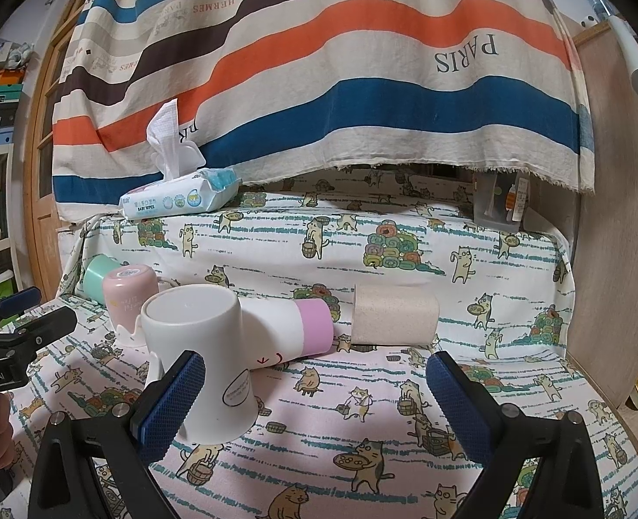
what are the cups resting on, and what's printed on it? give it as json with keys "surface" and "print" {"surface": "white fabric", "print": "cartoon cats"}
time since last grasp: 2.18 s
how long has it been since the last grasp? 2.18 s
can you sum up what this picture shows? a two-jawed gripper with dark blue pads is reaching toward a group of cups on patterned fabric, with a striped cloth hanging behind them.
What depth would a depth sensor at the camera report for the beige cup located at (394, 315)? Close to 29.3 centimetres.
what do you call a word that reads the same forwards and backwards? a palindrome
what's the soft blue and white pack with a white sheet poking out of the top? it's a pack of wipes or tissues.
